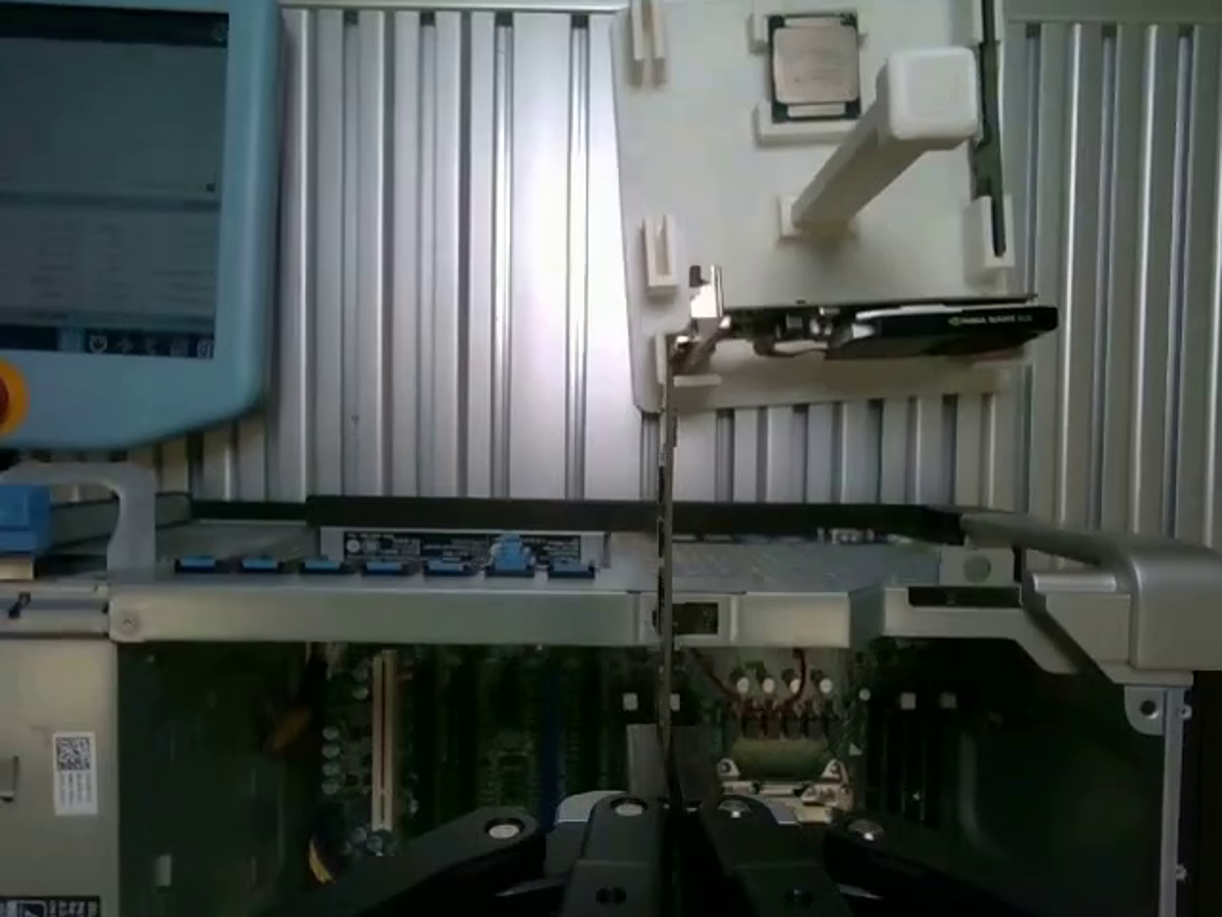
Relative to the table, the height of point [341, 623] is 16.9 centimeters.
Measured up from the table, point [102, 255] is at 3.3 centimeters.
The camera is 39.4 centimeters above the table.
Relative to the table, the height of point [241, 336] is 4.1 centimeters.
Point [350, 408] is 0.0 centimeters above the table.
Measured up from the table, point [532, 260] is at 0.0 centimeters.
